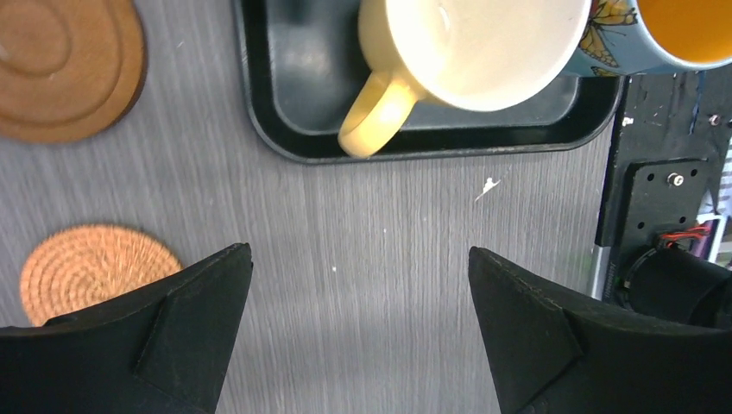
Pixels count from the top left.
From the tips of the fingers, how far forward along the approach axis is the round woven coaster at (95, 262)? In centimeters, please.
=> about 3.9 centimeters
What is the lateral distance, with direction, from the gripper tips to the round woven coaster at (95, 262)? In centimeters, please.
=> 16.4 centimeters to the left
